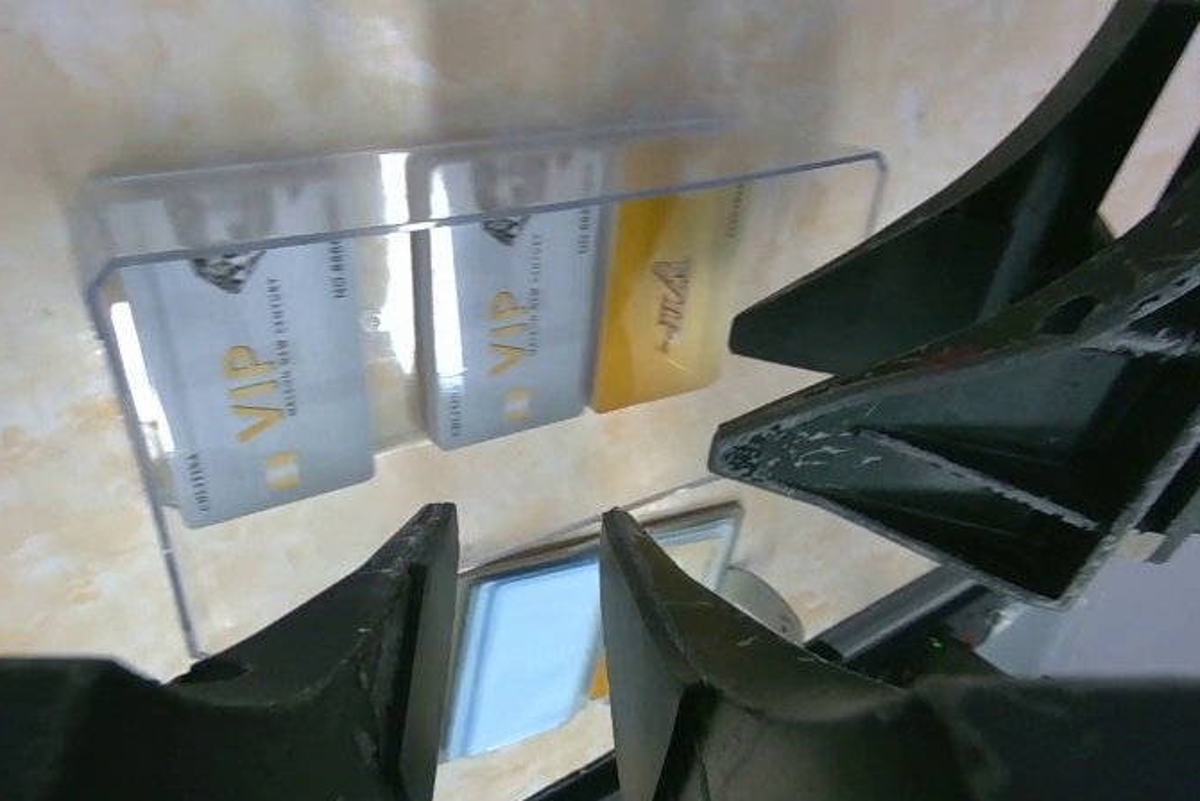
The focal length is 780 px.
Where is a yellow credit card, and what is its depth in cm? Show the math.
Pixel: (670, 287)
Edge pixels: (656, 399), (684, 195)
Span in pixels = √((684 - 656)² + (399 - 195)²) = 206 px
Physical span ≈ 6.9 cm
Depth = focal length × physical span / span in pixels = 780 × 6.9 / 206 = 26.1 cm
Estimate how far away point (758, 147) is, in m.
0.27
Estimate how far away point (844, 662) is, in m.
0.51
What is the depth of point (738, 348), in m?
0.23
